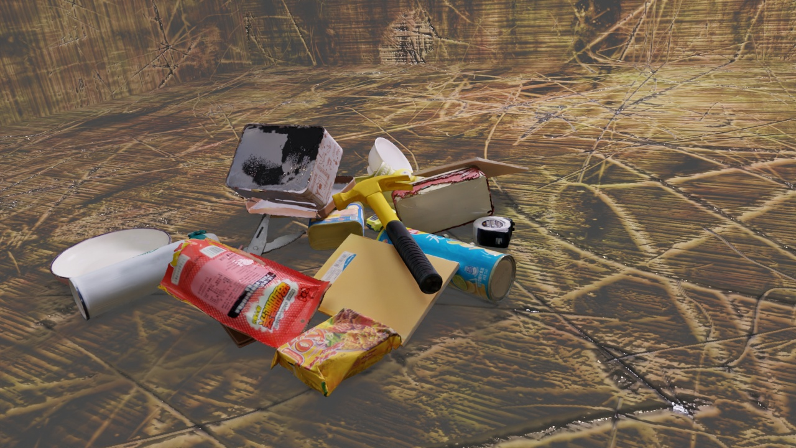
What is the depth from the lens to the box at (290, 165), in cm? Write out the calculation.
Edges: (226, 179), (353, 179)
Physical span parallel to the image plane ≈ 23.2 cm
Apparent span = 353 - 226 = 127 px
Focal length ≈ 570 px
Depth = focal length · physical span / apparent span = 570 · 23.2 / 127 = 104.1 cm
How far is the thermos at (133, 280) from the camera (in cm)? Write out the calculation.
Edges: (69, 282), (183, 242)
Physical span parallel to the image plane ≈ 19.0 cm
Apparent span = √((183 - 69)² + (282 - 242)²) = 121 px
Depth = focal length · physical span / apparent span = 570 · 19.0 / 121 = 89.5 cm
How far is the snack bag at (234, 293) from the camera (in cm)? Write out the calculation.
Edges: (173, 254), (312, 317)
Physical span parallel to the image plane ≈ 20.7 cm
Apparent span = √((312 - 173)² + (317 - 254)²) = 153 px
Depth = focal length · physical span / apparent span = 570 · 20.7 / 153 = 77.1 cm
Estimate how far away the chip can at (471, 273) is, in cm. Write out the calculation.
Edges: (412, 236), (515, 266)
Physical span parallel to the image plane ≈ 15.9 cm
Apparent span = √((515 - 412)² + (266 - 236)²) = 107 px
Depth = focal length · physical span / apparent span = 570 · 15.9 / 107 = 84.7 cm
